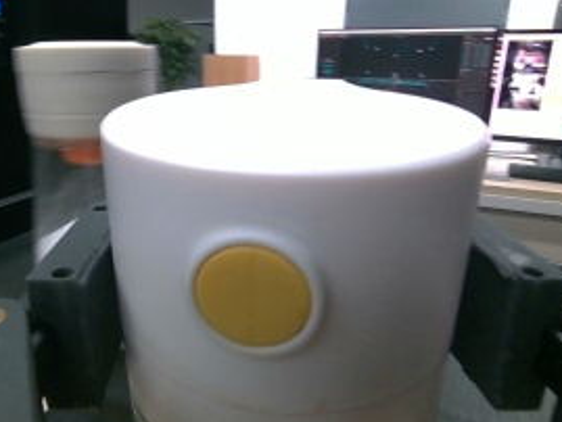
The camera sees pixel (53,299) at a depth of 6.7 centimetres.
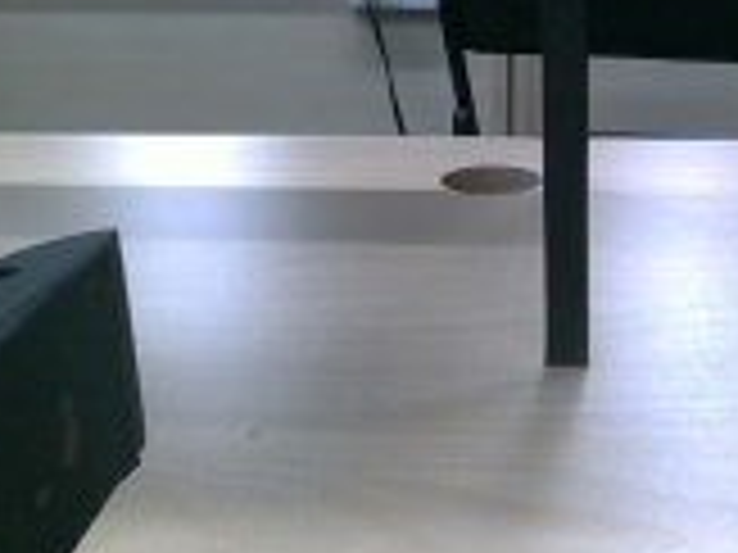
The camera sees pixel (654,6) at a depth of 95.1 centimetres.
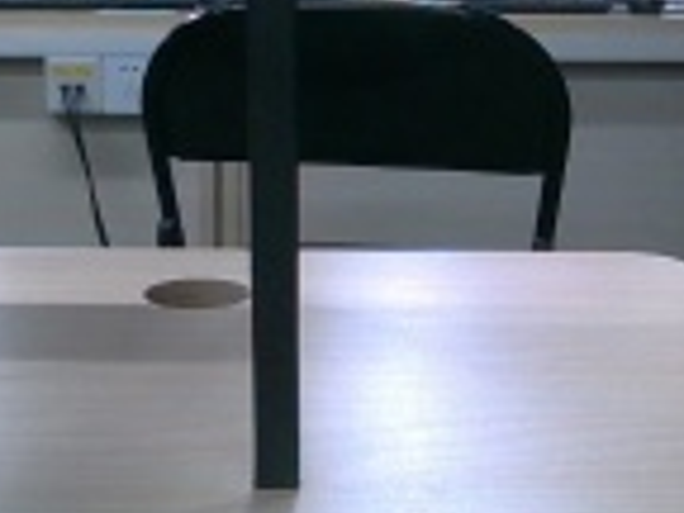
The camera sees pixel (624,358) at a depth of 32.8 centimetres.
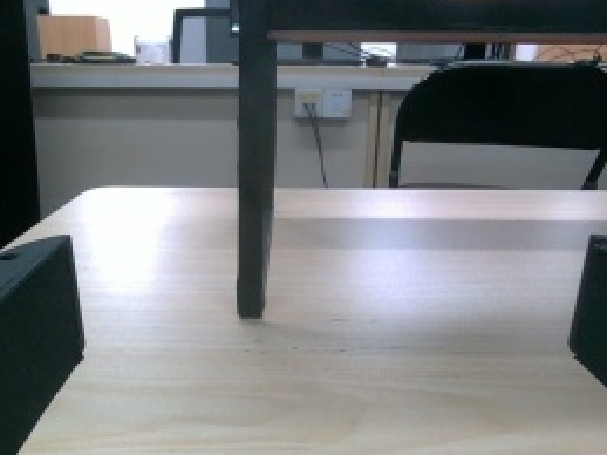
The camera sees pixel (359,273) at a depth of 36.6 centimetres.
